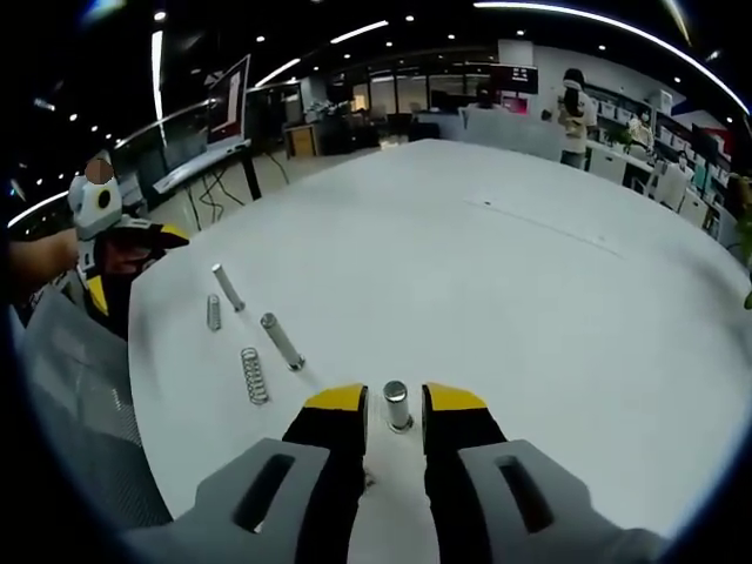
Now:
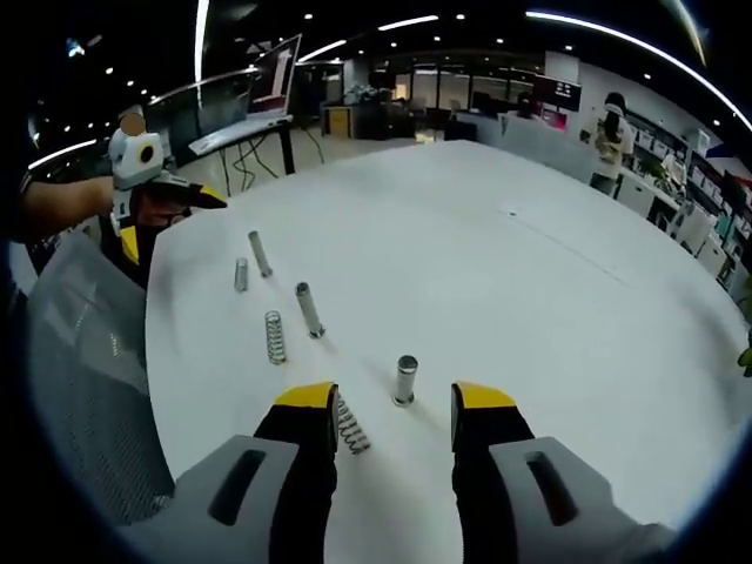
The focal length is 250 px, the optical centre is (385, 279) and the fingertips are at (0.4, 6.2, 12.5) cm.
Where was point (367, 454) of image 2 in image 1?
[371, 489]
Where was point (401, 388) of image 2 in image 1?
[395, 417]
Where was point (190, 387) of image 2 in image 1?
[179, 437]
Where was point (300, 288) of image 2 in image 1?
[266, 319]
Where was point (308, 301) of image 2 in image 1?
[278, 332]
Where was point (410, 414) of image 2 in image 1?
[410, 438]
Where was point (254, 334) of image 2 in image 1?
[233, 374]
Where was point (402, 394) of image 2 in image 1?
[398, 421]
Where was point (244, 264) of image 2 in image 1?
[216, 301]
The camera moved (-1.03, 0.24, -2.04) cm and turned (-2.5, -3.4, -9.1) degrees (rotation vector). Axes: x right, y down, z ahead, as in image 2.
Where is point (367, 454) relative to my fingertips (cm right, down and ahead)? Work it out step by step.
In image 1: (371, 489)
Lens distortion: too large to triangulate
Depth by eye ≈ 14.0 cm
Right of the camera ≈ -1.3 cm
Down from the camera ≈ 12.0 cm
Offset = (right, down, depth) - fingertips = (-1.3, 12.0, 14.0) - (0.4, 6.2, 12.5) = (-1.7, 5.8, 1.5) cm
If I closed now, would that point be between the fingertips? no
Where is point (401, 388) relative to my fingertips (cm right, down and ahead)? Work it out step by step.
In image 1: (395, 417)
Lens distortion: too large to triangulate
Depth by eye ≈ 15.2 cm
Right of the camera ≈ 1.0 cm
Down from the camera ≈ 7.1 cm
Offset = (right, down, depth) - fingertips = (1.0, 7.1, 15.2) - (0.4, 6.2, 12.5) = (0.6, 0.9, 2.7) cm
If I closed now, would that point be between the fingertips? no
